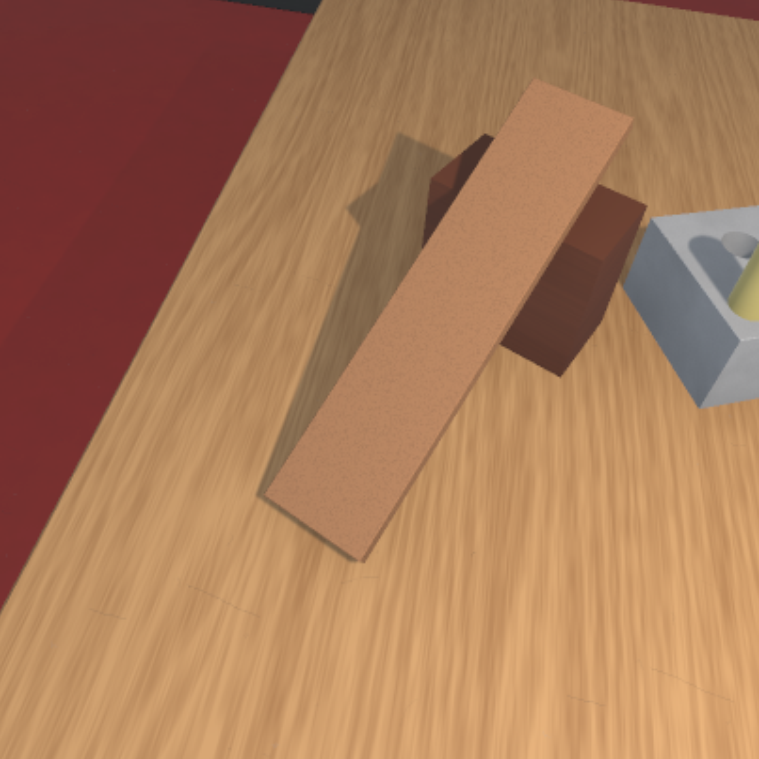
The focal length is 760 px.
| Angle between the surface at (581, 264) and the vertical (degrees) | 0 |
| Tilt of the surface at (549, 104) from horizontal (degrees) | 30 |
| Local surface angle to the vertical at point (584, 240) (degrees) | 89 |
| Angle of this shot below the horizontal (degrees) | 51 |
